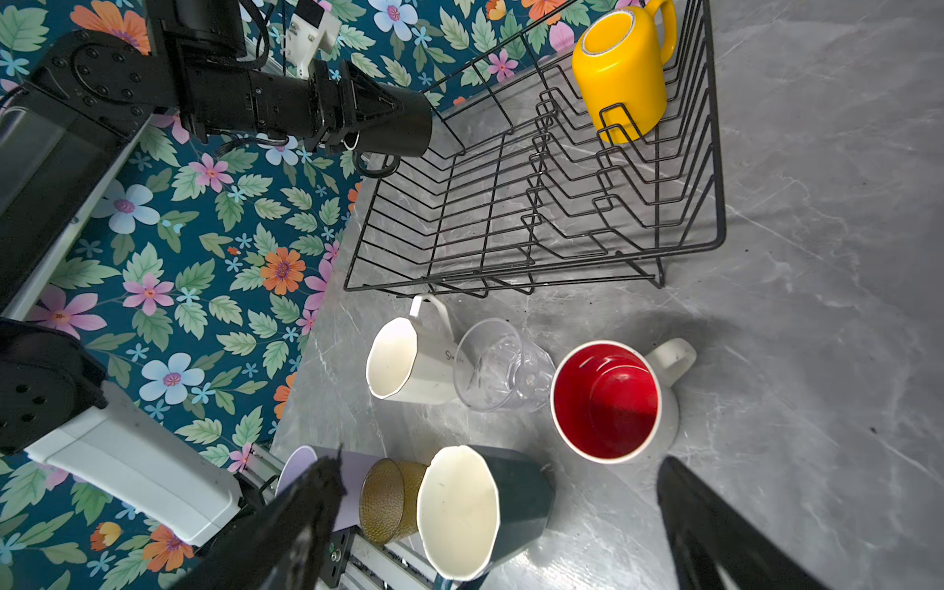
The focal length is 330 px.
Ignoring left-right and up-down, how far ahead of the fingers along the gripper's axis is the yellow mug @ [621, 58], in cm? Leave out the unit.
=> 30
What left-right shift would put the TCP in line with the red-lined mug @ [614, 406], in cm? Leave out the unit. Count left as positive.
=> -12
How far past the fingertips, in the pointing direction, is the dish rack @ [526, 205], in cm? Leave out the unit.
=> 41
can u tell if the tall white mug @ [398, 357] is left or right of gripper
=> left
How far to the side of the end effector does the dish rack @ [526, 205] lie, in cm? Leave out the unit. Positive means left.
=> -5
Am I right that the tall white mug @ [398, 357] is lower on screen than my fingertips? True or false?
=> False.
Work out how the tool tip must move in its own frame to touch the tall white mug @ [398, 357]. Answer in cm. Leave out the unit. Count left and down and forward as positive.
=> (11, 17, 26)
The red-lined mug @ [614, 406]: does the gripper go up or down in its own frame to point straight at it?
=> down
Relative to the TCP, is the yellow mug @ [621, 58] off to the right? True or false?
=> True.
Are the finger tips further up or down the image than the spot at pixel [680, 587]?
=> Up.
